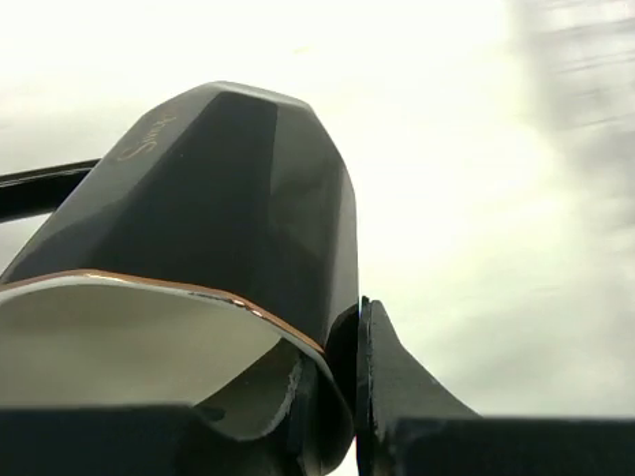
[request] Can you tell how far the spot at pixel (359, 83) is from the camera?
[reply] The depth is 39.0 cm.
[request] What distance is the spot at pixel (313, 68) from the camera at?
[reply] Around 38.6 cm.
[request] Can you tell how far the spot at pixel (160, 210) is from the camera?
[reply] About 10.8 cm.
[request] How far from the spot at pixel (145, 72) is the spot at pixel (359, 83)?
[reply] Close to 14.7 cm.
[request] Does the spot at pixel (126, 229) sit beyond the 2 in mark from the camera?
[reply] Yep
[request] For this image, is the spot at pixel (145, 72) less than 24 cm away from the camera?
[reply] Nope
